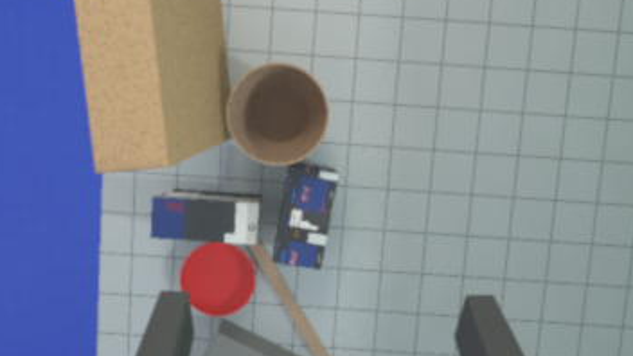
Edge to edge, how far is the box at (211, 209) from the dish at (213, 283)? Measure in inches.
roughly 0.3 inches

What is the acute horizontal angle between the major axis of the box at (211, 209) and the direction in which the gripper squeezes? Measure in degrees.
roughly 3 degrees

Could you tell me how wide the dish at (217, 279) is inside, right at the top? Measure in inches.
roughly 2.6 inches

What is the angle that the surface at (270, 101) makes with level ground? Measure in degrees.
roughly 1 degree

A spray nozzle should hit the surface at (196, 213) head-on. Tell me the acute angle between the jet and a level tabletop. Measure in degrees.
roughly 90 degrees

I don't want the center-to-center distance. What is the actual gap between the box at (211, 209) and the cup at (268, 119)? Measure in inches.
roughly 1.6 inches

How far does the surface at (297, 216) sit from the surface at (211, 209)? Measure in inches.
roughly 2.8 inches

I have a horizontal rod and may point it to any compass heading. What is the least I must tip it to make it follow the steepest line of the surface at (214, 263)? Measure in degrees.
roughly 0 degrees

